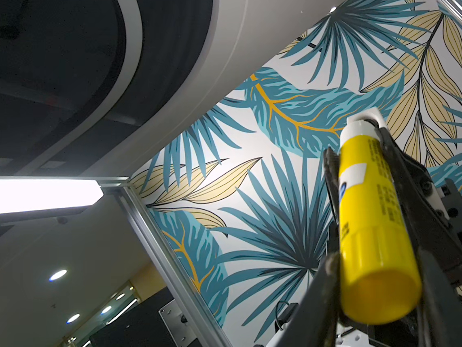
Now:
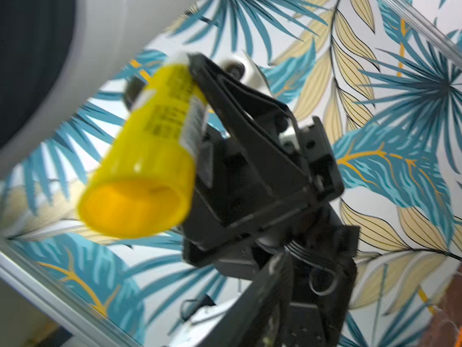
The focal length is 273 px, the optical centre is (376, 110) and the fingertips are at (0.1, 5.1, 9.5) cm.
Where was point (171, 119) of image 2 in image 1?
[392, 201]
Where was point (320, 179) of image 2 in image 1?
out of view
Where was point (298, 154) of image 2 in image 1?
[451, 226]
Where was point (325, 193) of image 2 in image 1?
out of view
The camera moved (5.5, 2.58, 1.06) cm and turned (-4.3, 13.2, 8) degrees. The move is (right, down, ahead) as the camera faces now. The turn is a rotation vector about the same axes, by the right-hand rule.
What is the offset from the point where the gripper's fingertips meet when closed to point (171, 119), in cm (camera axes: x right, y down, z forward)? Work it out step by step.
In image 1: (392, 201)
Lens distortion: small
Without the rotation = (392, 201) rotated by (4.3, -13.2, -8) degrees = (340, 181)
Disparity in x = 340 - 171 = 169 px
Pixels from centre = 340 - 376 = -36 px
Depth = (focal length * move right - pixels from centre * move ahead) / disparity = (273 * 5.5 - (-36) * 1.06) / 169 = (1501.5 - (-38.16)) / 169 = 1539.66 / 169 = 9.1 cm
Right of the camera = (x - centre x) * depth / focal length = (171 - 376) * 9.1 / 273 = -6.8 cm
Down from the camera = (y - centre y) * depth / focal length = (119 - 110) * 9.1 / 273 = 0.3 cm
From the fingertips = (right, down, depth) - fingertips = (-6.8, 0.3, 9.1) - (0.1, 5.1, 9.5) = (-6.9, -4.8, -0.4) cm
Would closing now pinch that exact spot? no
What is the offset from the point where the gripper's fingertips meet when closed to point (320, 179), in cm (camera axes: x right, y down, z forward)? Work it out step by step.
In image 1: out of view, so can't triangulate
Depth: about 17.8 cm
Right of the camera: about -3.6 cm
Down from the camera: about 4.2 cm
From the fingertips = (right, down, depth) - fingertips = (-3.6, 4.2, 17.8) - (0.1, 5.1, 9.5) = (-3.7, -0.9, 8.3) cm
Would closing now pinch that exact spot? no
